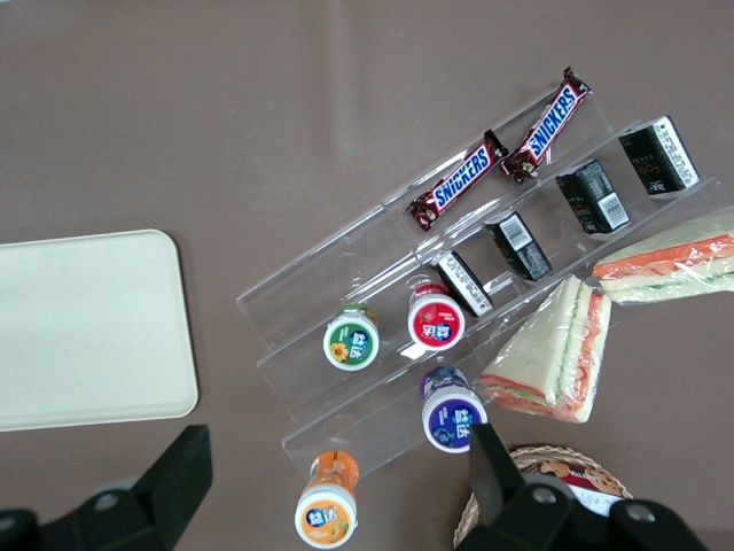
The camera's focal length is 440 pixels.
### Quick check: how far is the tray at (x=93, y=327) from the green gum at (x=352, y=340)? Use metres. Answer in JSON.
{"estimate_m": 0.419}

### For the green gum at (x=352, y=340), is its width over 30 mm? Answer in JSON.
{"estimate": true}

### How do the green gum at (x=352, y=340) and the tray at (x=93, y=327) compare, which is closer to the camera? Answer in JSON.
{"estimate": "green gum"}

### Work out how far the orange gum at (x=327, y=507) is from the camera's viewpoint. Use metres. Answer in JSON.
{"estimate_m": 0.392}

